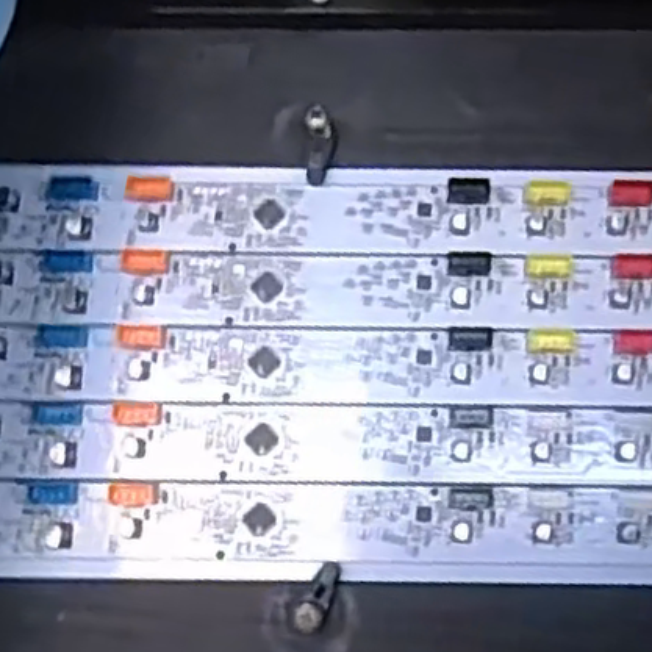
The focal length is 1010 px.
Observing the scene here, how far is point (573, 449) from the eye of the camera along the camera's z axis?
28.3cm

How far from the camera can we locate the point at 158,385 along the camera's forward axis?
29.2 centimetres

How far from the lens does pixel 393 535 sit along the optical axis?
282mm

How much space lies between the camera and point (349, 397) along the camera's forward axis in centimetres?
28.9

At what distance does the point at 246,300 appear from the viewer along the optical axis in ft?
0.974

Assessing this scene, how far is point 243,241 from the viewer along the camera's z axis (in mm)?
301

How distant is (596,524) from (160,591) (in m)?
0.123

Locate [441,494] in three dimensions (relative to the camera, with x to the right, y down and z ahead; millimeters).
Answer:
(33, 48, 283)

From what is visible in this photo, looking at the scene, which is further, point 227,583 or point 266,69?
point 266,69

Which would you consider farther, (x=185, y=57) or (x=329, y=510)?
(x=185, y=57)

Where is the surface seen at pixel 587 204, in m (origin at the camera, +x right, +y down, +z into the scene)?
(0.078, -0.036, 0.298)

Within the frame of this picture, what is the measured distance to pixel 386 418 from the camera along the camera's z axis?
0.287m

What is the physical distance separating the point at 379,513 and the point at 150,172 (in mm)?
121

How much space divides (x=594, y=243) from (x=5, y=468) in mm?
183

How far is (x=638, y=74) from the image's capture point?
308mm

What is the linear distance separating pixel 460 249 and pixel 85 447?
0.123 m

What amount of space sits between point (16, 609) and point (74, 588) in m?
0.016

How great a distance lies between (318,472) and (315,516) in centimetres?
1.2

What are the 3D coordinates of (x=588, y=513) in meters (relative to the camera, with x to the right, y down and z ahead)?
(0.074, 0.053, 0.280)

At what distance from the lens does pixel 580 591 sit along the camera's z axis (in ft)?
0.914

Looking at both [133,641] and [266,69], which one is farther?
[266,69]
